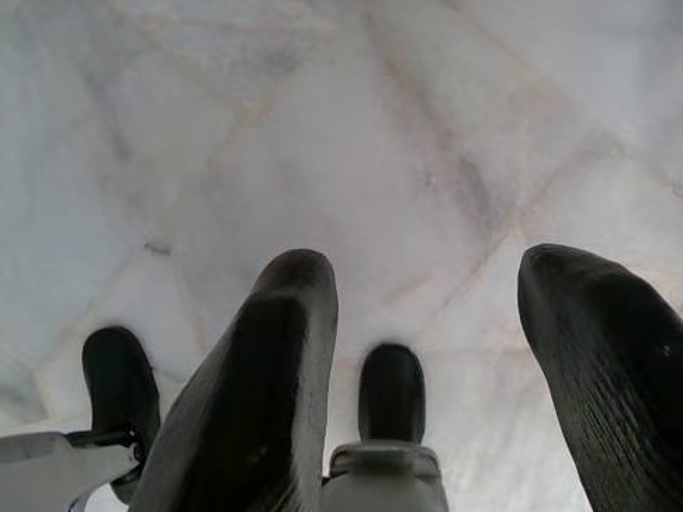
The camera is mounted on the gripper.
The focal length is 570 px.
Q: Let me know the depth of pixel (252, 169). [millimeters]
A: ~663 millimeters.
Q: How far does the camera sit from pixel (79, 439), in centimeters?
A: ~50.2 centimeters.
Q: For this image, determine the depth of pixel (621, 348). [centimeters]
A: ~6.4 centimeters.
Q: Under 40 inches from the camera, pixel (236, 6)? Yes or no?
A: Yes.
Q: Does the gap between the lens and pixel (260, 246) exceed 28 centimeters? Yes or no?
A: Yes.
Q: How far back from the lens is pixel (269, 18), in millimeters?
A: ~664 millimeters.
